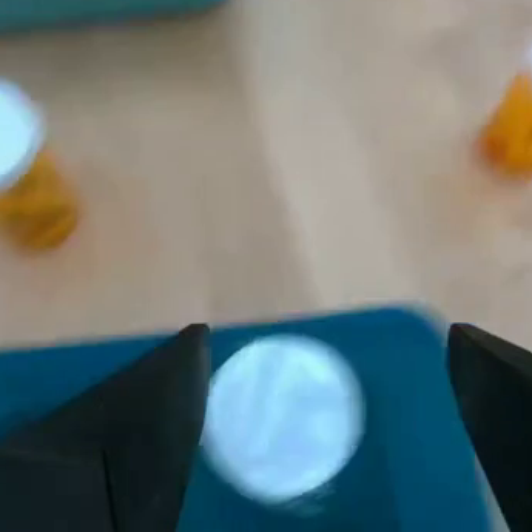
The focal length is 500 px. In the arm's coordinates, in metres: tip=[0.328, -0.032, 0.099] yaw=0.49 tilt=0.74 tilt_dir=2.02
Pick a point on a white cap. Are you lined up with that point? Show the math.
White cap: pixel (281, 412)
Spot straight below the gripper: (309, 371)
Gap right in the picture ≈ -0.008 m
Gap up in the picture ≈ -0.011 m
Picture right, in the arm's axes = (cos(yaw), sin(yaw)) = (cos(0.49), sin(0.49)) = (0.882, 0.471)
Picture up, in the arm's axes = (-sin(yaw), cos(yaw)) = (-0.471, 0.882)
Move = gap right · picture right + gap up · picture up = -0.008 · (0.882, 0.471) + (-0.011) · (-0.471, 0.882) = (-0.002, -0.013) m
Goal = tip + move = (0.328, -0.032) + (-0.002, -0.013) = (0.326, -0.045) m
Length of the move = √((-0.002)² + (-0.013)²) = 0.013 m
Lined up (within 0.02 m)? 0.013 < 0.02, so yes
